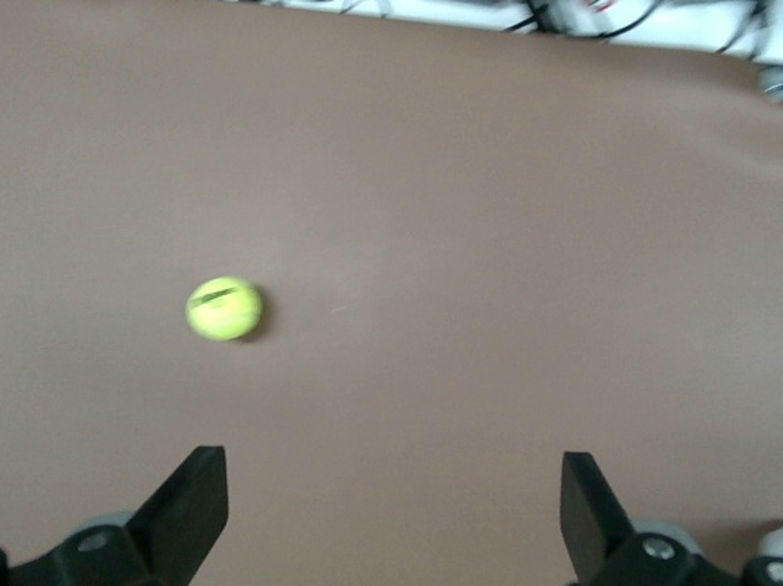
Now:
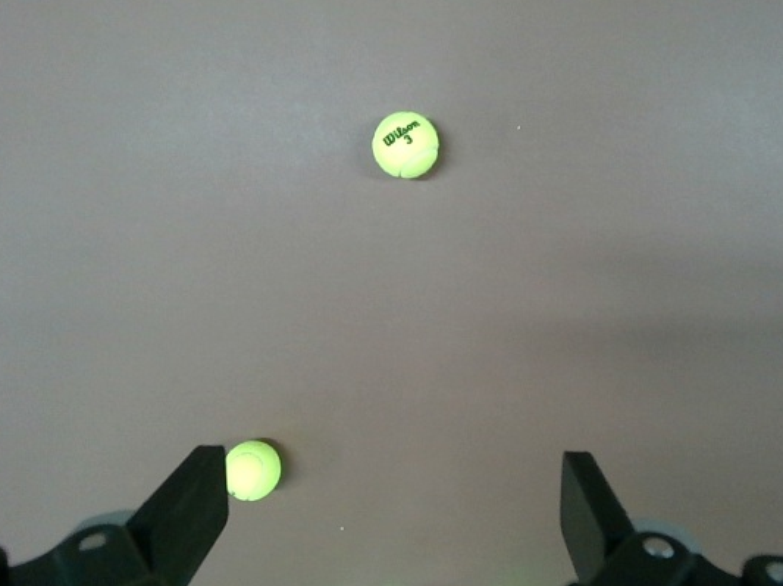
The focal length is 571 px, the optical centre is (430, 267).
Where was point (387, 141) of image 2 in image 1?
[202, 301]
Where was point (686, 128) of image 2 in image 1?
[498, 334]
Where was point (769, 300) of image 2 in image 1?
hidden
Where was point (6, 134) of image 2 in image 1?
out of view
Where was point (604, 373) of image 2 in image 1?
[390, 581]
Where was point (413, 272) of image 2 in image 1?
[219, 431]
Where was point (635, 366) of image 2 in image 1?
[423, 579]
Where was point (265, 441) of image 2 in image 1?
out of view
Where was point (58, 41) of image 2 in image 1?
out of view
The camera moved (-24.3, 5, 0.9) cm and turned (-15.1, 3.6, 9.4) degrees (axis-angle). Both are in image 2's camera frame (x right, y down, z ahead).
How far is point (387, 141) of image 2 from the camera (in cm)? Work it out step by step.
Match in image 1: (202, 301)
Lens distortion: small
Without the rotation = (202, 301) rotated by (15.1, -3.6, -9.4) degrees = (153, 190)
Shift in x = 153 - 387 = -234 px
Pixels from centre = 153 - 430 = -277 px
Depth = (focal length × move right - pixels from centre × move ahead) / shift = (571 × (-24.3) - (-277) × 0.9) / (-234) = (-13875.3 - (-249.3)) / (-234) = -13626 / (-234) = 58.2 cm
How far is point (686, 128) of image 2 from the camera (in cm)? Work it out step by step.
Match in image 1: (498, 334)
Lens distortion: small
Without the rotation = (498, 334) rotated by (15.1, -3.6, -9.4) degrees = (460, 174)
Shift in x = 460 - 686 = -226 px
Pixels from centre = 460 - 430 = 30 px
Depth = (focal length × move right - pixels from centre × move ahead) / shift = (571 × (-24.3) - 30 × 0.9) / (-226) = (-13875.3 - 27) / (-226) = -13902.3 / (-226) = 61.5 cm
